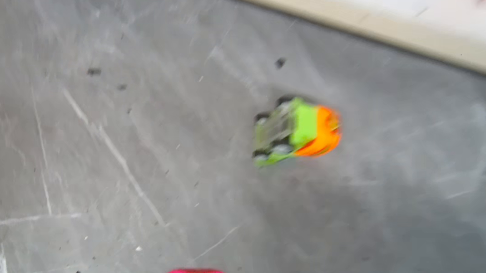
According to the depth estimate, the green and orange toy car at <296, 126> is 171 mm from the camera.
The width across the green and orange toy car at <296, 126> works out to 34 mm.
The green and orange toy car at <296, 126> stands 44 mm high.
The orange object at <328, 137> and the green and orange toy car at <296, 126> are 20 mm apart.
